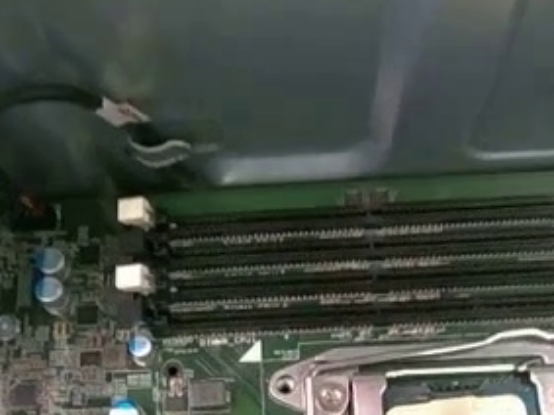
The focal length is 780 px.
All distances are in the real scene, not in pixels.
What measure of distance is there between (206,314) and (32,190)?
0.06 meters

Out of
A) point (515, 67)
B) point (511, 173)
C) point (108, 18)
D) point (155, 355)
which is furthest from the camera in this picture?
point (511, 173)

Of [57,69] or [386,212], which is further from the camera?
[386,212]

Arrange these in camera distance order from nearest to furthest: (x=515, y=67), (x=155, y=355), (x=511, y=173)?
(x=515, y=67), (x=155, y=355), (x=511, y=173)

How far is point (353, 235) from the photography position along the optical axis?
233 millimetres

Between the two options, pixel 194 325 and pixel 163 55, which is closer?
pixel 163 55

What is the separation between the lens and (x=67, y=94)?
19.3 cm

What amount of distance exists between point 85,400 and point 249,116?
3.63 inches

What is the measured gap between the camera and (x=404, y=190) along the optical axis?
0.24 m

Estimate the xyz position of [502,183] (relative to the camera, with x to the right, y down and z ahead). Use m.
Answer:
(0.068, -0.007, 0.240)

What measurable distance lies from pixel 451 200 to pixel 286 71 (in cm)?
7.2

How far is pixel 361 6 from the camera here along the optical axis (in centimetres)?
17.4

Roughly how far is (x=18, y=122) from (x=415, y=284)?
0.387 feet

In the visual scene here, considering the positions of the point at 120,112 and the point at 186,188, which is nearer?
the point at 120,112

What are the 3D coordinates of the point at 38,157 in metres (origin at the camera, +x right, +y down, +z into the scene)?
(-0.066, -0.014, 0.214)

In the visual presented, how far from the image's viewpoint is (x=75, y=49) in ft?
0.60

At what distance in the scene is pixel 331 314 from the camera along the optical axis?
0.22 metres

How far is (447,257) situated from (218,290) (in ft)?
0.22

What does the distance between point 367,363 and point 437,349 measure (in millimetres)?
20

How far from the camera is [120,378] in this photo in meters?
0.22

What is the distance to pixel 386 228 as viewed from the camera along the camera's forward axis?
0.23 metres

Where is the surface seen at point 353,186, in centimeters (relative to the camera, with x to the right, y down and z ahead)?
(2.3, -0.6, 24.2)

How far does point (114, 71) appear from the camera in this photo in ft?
0.63
